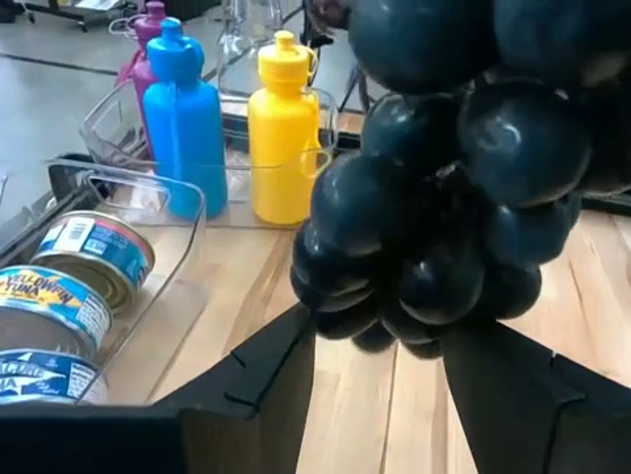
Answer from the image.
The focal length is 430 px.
gripper approach offset of the blue bottle near (187, 119):
0.322 m
fingertip-to-yellow bottle near (281, 125) lateral offset:
0.068 m to the left
sideways alignment to the blue bottle near (187, 119):
0.158 m to the left
up/down move to align with the blue bottle near (187, 119) (tool frame):
0.026 m up
Image vertical correction to aim the jaws at the yellow bottle near (281, 125):
up
the yellow bottle near (281, 125) depth (from camera):
0.407 m
